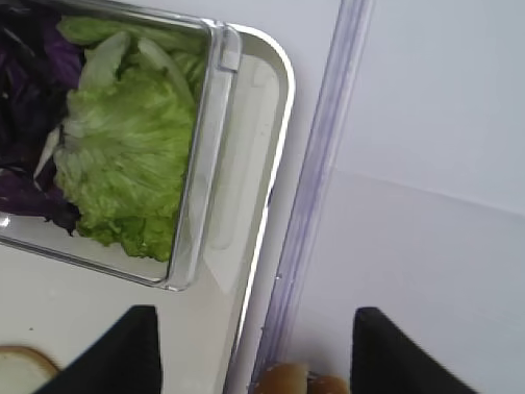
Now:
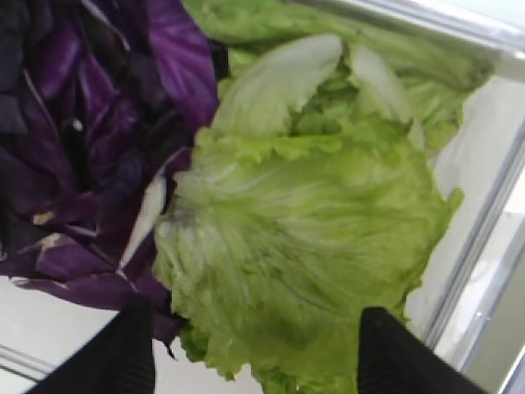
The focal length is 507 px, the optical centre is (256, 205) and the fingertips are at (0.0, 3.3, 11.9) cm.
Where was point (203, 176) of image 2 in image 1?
[77, 120]
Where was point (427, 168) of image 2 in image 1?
[186, 95]
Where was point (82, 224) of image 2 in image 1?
[16, 164]
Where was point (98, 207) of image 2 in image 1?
[22, 149]
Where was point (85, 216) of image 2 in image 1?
[17, 159]
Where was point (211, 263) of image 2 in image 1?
[85, 169]
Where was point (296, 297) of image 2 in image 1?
[131, 181]
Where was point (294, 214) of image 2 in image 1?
[126, 134]
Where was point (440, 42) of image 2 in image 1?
[180, 30]
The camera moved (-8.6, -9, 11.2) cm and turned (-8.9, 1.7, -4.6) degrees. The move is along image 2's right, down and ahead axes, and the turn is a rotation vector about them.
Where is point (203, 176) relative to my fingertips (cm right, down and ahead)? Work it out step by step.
In image 1: (77, 120)
Lens distortion: small
Without the rotation = (77, 120) rotated by (8.9, -1.7, 4.6) degrees = (63, 19)
Disparity in y = 19 - 176 = -157 px
Pixels from centre = 19 - 205 = -186 px
Depth = (focal length * move down - pixels from centre * move ahead) / disparity = (507 * (-9) - (-186) * 11.2) / (-157) = (-4563 - (-2083.2)) / (-157) = -2479.8 / (-157) = 15.8 cm
Right of the camera = (x - centre x) * depth / focal length = (203 - 256) * 15.8 / 507 = -1.7 cm
Down from the camera = (y - centre y) * depth / focal length = (176 - 205) * 15.8 / 507 = -0.9 cm
Offset = (right, down, depth) - fingertips = (-1.7, -0.9, 15.8) - (0.0, 3.3, 11.9) = (-1.7, -4.2, 3.9) cm
If I closed now, would that point be between the fingertips? no
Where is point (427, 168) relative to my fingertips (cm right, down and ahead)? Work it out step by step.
In image 1: (186, 95)
Lens distortion: small
Without the rotation = (186, 95) rotated by (8.9, -1.7, 4.6) degrees = (180, 2)
Disparity in x = 180 - 427 = -247 px
Pixels from centre = 180 - 256 = -76 px
Depth = (focal length * move right - pixels from centre * move ahead) / disparity = (507 * (-8.6) - (-76) * 11.2) / (-247) = (-4360.2 - (-851.2)) / (-247) = -3509 / (-247) = 14.2 cm
Right of the camera = (x - centre x) * depth / focal length = (427 - 256) * 14.2 / 507 = 4.8 cm
Down from the camera = (y - centre y) * depth / focal length = (168 - 205) * 14.2 / 507 = -1.0 cm
Offset = (right, down, depth) - fingertips = (4.8, -1.0, 14.2) - (0.0, 3.3, 11.9) = (4.8, -4.3, 2.3) cm
If I closed now, would that point be between the fingertips? no
